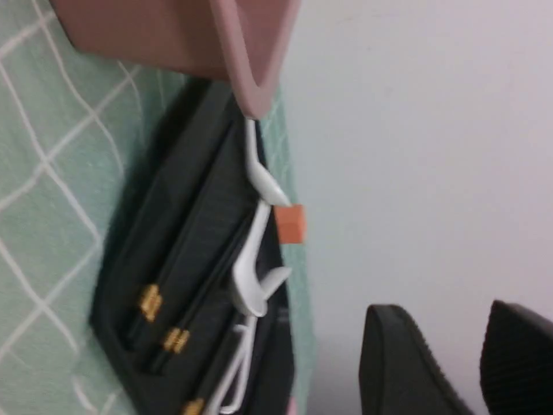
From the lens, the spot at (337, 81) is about 644 millimeters away.
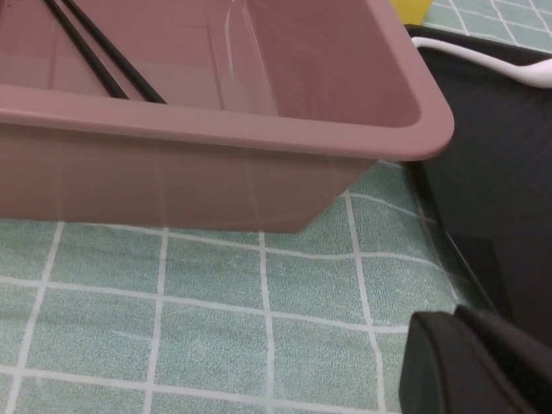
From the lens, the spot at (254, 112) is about 357 millimeters away.
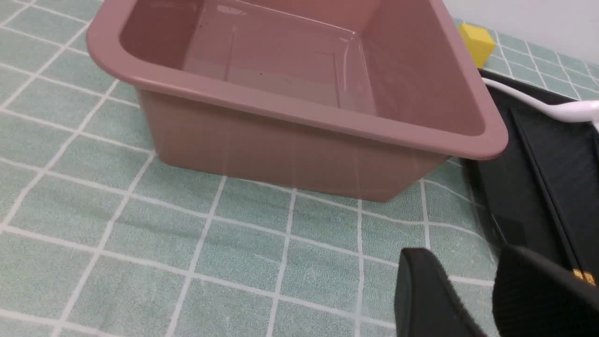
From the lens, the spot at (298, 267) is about 243 millimeters away.
